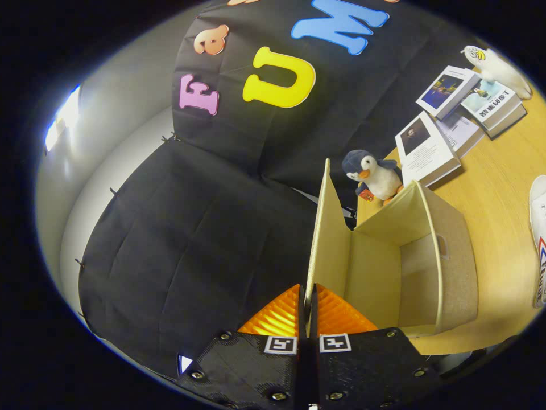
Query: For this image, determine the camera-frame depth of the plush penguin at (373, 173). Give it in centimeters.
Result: Roughly 48.5 cm.
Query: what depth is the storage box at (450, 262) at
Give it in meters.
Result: Roughly 0.136 m.
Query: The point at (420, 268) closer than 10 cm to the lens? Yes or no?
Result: No.
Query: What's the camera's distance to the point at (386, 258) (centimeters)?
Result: Roughly 34.6 cm.
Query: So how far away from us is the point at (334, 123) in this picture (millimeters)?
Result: Roughly 726 mm.
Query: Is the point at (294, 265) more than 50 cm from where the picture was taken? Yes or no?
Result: Yes.
